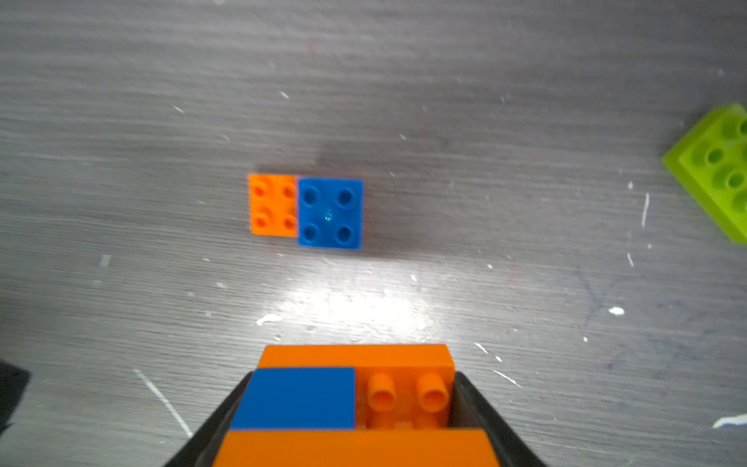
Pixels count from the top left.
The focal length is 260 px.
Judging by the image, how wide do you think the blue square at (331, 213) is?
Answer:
3.1 centimetres
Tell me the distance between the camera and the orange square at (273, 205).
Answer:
14.1 centimetres
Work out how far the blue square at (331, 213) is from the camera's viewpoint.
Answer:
12.2 centimetres
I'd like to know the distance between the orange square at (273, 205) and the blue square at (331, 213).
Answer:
3.9 centimetres
